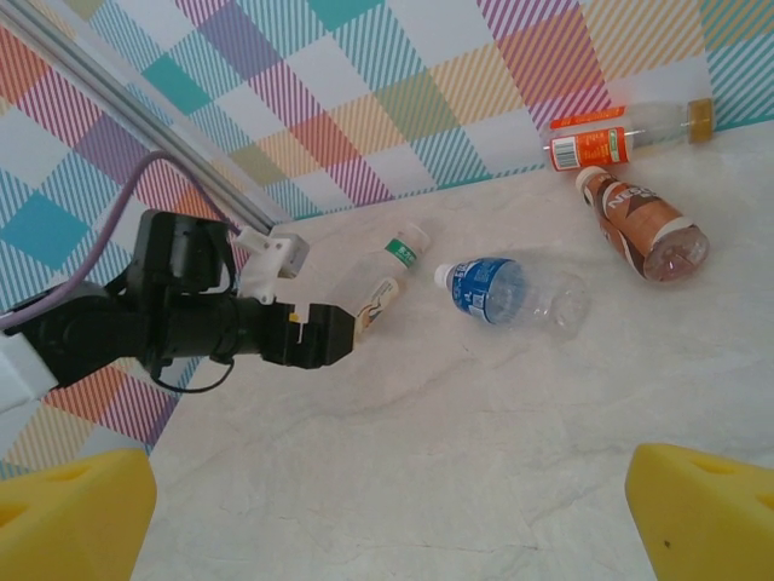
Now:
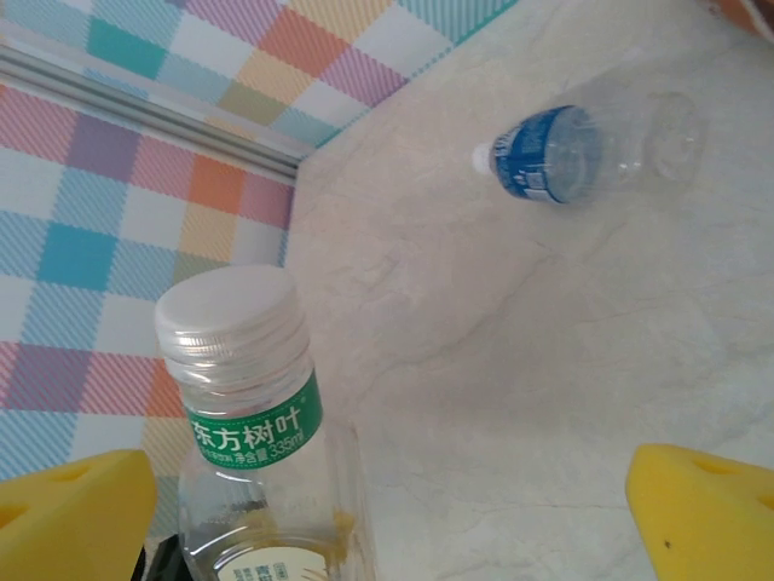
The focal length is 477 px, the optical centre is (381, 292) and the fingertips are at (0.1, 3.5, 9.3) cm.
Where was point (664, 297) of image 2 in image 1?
[541, 405]
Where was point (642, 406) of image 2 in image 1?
[510, 477]
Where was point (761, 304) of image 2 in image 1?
[597, 422]
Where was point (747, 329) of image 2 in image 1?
[587, 437]
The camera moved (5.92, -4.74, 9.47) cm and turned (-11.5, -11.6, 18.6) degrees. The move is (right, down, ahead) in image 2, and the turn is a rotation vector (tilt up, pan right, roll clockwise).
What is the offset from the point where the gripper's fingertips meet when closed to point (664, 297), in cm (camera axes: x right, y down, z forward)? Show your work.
Match in image 1: (541, 405)
Lens distortion: small
Corrected for the turn = (541, 405) rotated by (11.5, 11.6, -18.6) degrees = (668, 237)
Disparity in y = 237 - 297 = -60 px
Pixels from centre = 237 - 292 = -55 px
Depth = (focal length * move down - pixels from centre * move ahead) / disparity = (477 * (-4.74) - (-55) * 9.47) / (-60) = (-2260.98 - (-520.85)) / (-60) = -1740.13 / (-60) = 29.0 cm
Right of the camera ≈ 17.4 cm
Down from the camera ≈ 0.3 cm
Offset = (right, down, depth) - fingertips = (17.4, 0.3, 29.0) - (0.1, 3.5, 9.3) = (17.3, -3.2, 19.7) cm
Between the fingers? no
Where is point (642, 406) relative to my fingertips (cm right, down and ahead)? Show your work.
Match in image 1: (510, 477)
Lens distortion: small
Corrected for the turn = (510, 477) rotated by (11.5, 11.6, -18.6) degrees = (651, 319)
Disparity in y = 319 - 406 = -87 px
Pixels from centre = 319 - 292 = 27 px
Depth = (focal length * move down - pixels from centre * move ahead) / disparity = (477 * (-4.74) - 27 * 9.47) / (-87) = (-2260.98 - 255.69) / (-87) = -2516.67 / (-87) = 28.9 cm
Right of the camera ≈ 16.0 cm
Down from the camera ≈ 7.0 cm
Offset = (right, down, depth) - fingertips = (16.0, 7.0, 28.9) - (0.1, 3.5, 9.3) = (15.9, 3.5, 19.6) cm
Between the fingers? no
